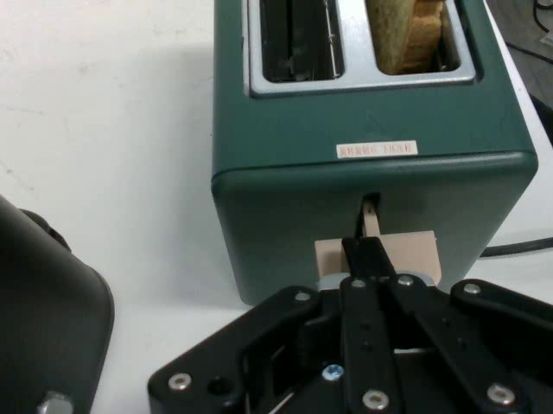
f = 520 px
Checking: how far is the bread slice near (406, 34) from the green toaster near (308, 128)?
Approximately 71mm.

